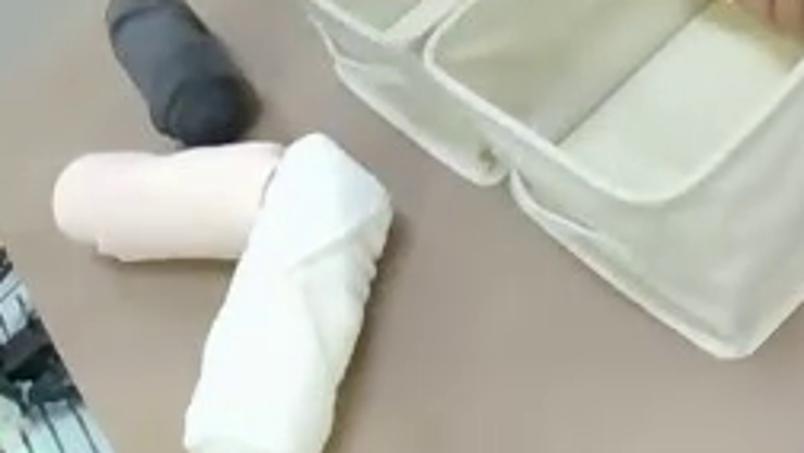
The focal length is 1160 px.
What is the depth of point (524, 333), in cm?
69.4
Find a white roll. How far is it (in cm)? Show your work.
Position in the image: (260, 422)
Edges: (227, 294), (359, 331)
Span in the image = √((359 - 227)² + (331 - 294)²) = 137 px
Physical span ≈ 8.4 cm
Depth = focal length × physical span / span in the image = 1160 × 8.4 / 137 = 71.1 cm
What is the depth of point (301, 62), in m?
0.949
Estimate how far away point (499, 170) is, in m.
0.764
